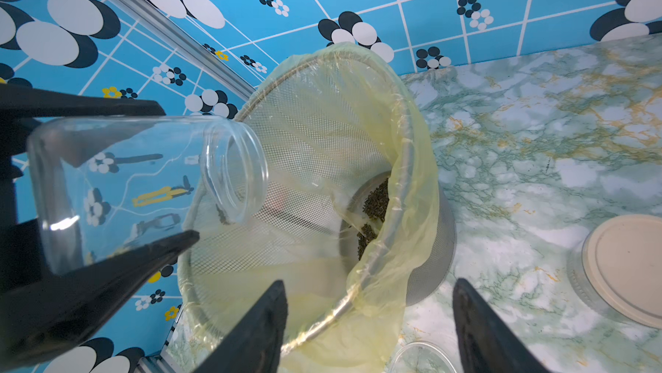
Should the hand be moved left or right to match up with the beige lid?
Answer: Right.
How much approach distance remains between the fingertips and the beige lid? Round it.
Answer: 3 in.
